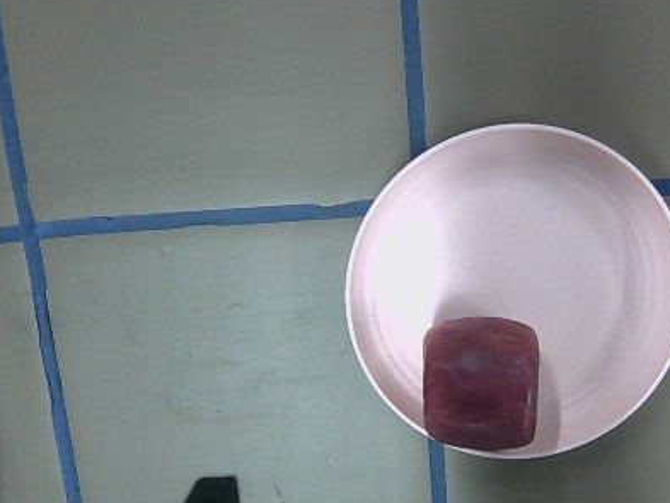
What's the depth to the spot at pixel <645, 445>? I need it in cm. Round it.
~48 cm.
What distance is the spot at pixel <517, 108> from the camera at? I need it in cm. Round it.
~46 cm.
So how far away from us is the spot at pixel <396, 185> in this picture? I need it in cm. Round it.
~45 cm.
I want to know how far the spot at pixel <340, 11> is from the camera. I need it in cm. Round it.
~46 cm.
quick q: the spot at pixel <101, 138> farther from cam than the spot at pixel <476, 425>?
Yes.
